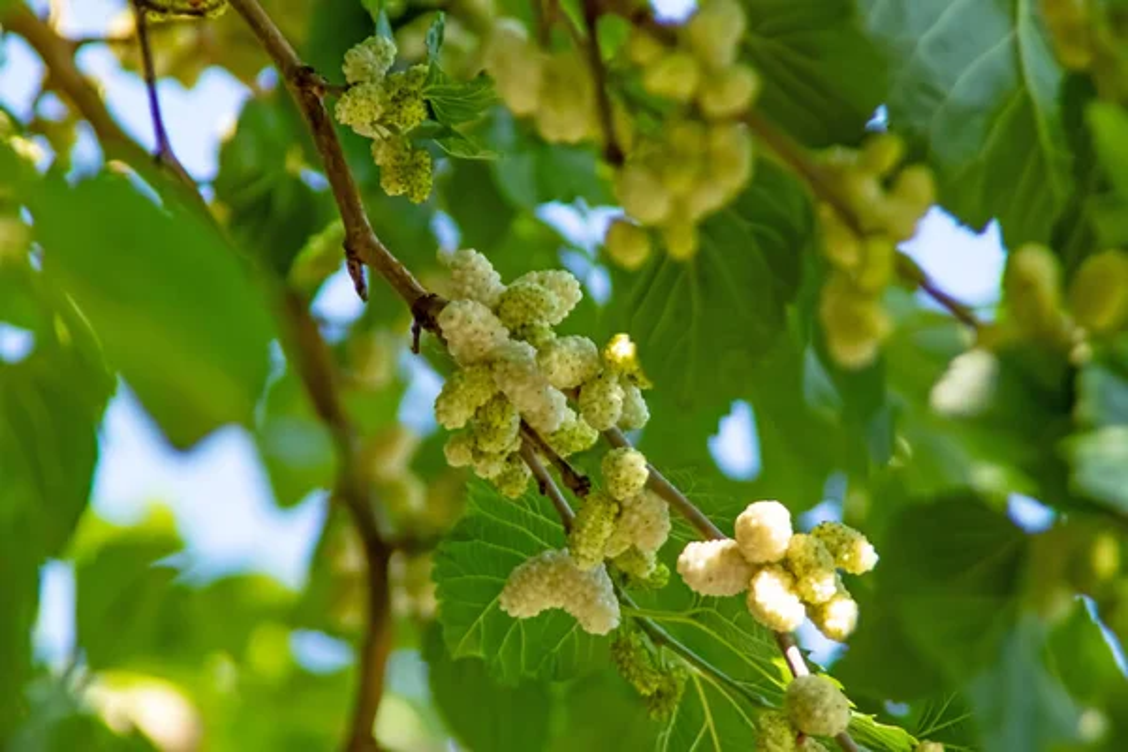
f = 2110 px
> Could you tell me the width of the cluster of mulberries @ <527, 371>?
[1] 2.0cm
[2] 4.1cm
2
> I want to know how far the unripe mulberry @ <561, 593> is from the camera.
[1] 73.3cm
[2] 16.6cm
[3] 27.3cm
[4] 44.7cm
4
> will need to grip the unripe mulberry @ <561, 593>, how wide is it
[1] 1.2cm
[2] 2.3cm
1
